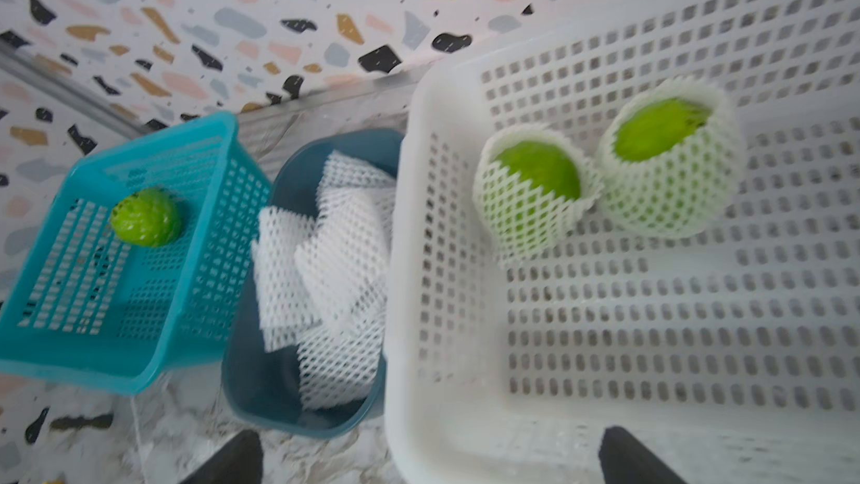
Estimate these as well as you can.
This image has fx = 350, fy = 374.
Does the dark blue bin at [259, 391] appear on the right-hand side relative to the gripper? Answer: no
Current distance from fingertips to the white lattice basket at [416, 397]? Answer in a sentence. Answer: That's about 9.9 centimeters.
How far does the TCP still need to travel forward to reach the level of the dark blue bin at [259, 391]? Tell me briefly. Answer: The dark blue bin at [259, 391]: 15.6 centimeters.
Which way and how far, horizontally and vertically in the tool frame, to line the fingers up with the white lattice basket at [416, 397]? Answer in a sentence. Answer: The gripper should go 1.0 centimeters left and 6.5 centimeters down.
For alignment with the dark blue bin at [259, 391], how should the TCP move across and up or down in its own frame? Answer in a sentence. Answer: To line the gripper up with the dark blue bin at [259, 391] in its own frame, it should move 15.2 centimeters left and 15.2 centimeters down.
